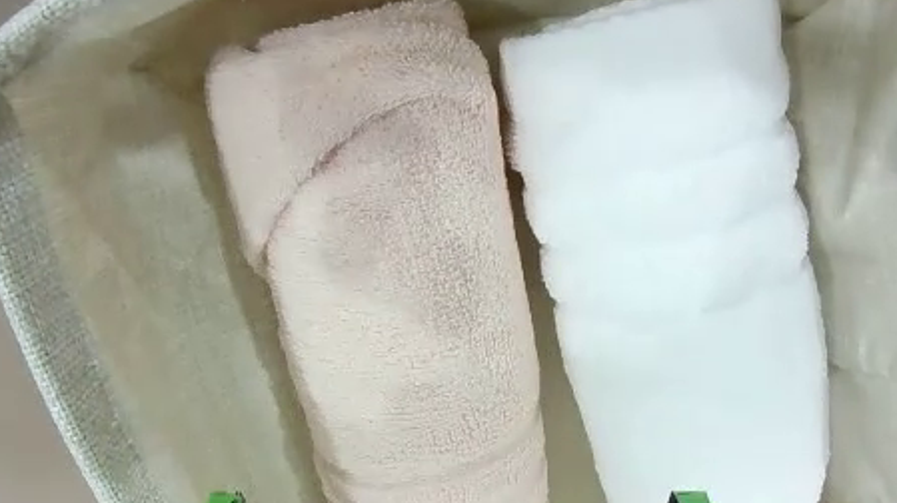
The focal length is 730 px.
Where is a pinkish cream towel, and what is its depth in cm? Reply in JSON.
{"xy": [396, 306], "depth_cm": 17.9}
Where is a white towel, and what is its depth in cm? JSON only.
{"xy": [676, 266], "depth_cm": 16.9}
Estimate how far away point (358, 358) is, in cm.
18.4
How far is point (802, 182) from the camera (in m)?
0.196
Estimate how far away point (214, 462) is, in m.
0.182
